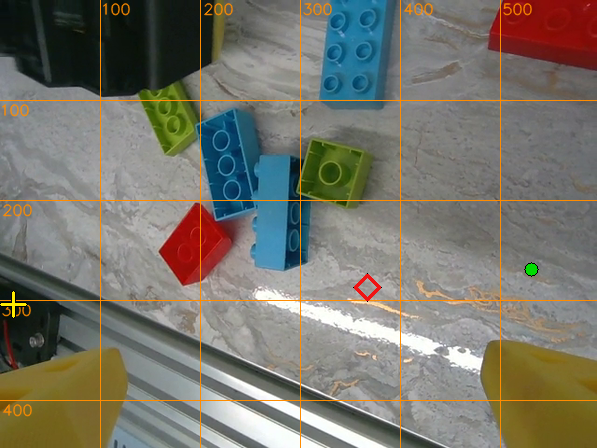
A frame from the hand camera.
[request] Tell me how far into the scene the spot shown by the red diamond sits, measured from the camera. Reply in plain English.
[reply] Estimated at 21.2 centimetres.
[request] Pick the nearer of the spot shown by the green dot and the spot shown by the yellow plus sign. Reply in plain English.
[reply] The spot shown by the green dot is closer.
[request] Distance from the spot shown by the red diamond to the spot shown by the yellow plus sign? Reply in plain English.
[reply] approx 34.7 centimetres
